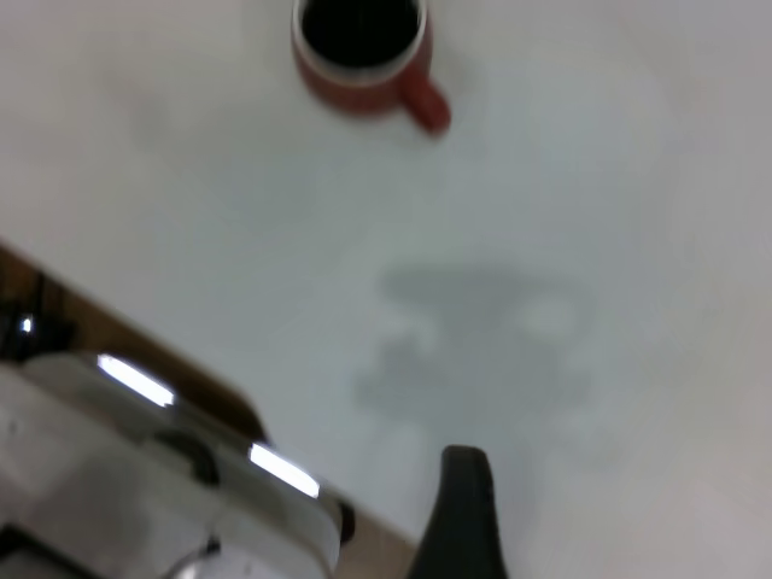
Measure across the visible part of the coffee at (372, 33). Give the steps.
Physical span ~ 7.2 cm
Edges: (304, 33), (415, 33)
Apparent span = 415 - 304 = 111 px
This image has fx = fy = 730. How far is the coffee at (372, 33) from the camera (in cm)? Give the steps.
Distance = focal length * physical span / apparent span = 730 * 7.2 / 111 = 47.4 cm
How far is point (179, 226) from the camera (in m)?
0.531
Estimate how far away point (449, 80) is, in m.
0.528
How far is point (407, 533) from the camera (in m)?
0.532
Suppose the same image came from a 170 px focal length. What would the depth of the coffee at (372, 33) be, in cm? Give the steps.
Distance = focal length * physical span / apparent span = 170 * 7.2 / 111 = 11.0 cm
